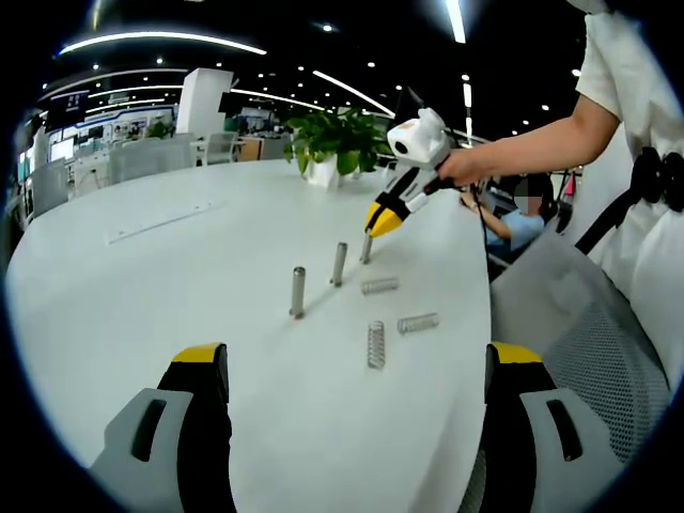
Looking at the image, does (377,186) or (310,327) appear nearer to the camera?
(310,327)

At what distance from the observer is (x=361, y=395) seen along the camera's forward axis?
161 millimetres

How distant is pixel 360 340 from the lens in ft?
0.72

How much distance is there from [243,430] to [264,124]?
6.98 m

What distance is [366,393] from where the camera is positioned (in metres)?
0.16

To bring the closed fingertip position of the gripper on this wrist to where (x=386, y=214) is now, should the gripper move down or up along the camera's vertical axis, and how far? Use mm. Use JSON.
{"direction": "up", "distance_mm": 110}

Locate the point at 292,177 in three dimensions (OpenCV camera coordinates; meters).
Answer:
(-0.235, -0.282, 0.830)

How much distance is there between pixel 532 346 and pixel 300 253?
0.36 metres

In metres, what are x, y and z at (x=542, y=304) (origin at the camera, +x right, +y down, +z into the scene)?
(0.267, 0.075, 0.230)

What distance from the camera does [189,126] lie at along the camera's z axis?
3753 mm

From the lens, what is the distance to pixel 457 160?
0.29 m

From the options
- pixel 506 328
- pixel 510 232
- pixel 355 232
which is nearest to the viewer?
pixel 506 328

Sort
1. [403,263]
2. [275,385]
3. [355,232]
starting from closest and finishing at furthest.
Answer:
[275,385]
[403,263]
[355,232]

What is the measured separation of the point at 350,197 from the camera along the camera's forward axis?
72.0 cm

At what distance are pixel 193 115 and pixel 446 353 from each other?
6.20 meters

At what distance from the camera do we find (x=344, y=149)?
0.67 meters

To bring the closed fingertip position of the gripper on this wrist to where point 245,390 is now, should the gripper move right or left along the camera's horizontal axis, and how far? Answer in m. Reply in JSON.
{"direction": "left", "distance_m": 0.089}

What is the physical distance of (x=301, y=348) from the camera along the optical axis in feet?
0.64

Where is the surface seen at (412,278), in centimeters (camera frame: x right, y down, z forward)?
(9.3, 4.4, 34.7)

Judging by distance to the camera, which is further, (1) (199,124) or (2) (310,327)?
(1) (199,124)

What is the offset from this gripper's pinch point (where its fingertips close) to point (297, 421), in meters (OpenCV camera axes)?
(-0.044, 0.068, 0.014)

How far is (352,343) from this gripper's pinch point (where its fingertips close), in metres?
0.10

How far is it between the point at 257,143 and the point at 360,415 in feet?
16.65

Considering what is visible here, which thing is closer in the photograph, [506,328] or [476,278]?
[506,328]

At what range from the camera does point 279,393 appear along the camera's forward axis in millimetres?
147

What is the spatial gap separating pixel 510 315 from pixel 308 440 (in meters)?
0.32

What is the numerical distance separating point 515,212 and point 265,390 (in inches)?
53.14
